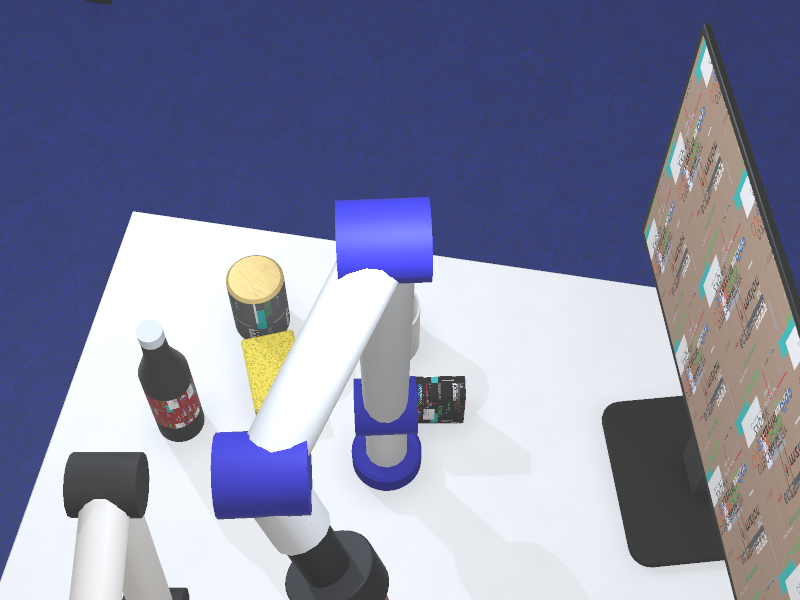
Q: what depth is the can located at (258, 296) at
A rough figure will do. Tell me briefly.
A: Its depth is about 5 feet.
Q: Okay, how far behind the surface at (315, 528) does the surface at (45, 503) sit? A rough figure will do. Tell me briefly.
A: Around 2 feet deeper.
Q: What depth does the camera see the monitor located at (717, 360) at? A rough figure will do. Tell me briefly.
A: It's about 4 feet away.
